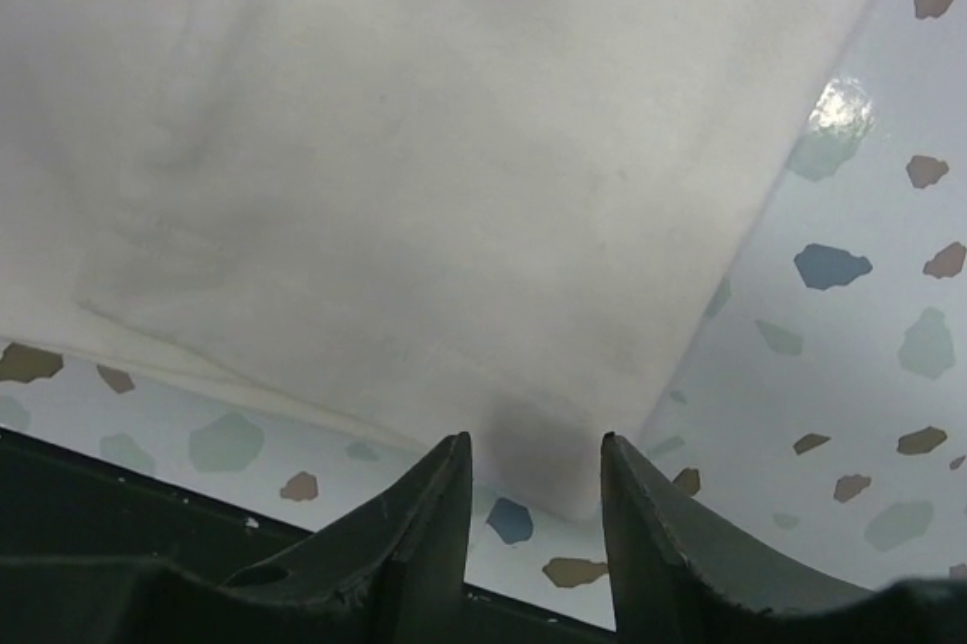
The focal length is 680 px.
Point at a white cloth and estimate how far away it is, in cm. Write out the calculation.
Location: (442, 190)
Opposite edges: (16, 232), (743, 232)
Size in the image = 743 - 16 = 727 px
Physical size ≈ 16.9 cm
Distance = focal length · physical size / size in the image = 680 · 16.9 / 727 = 15.8 cm
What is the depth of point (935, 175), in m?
0.159
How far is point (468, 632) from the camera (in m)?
0.199
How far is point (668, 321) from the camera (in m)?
0.169
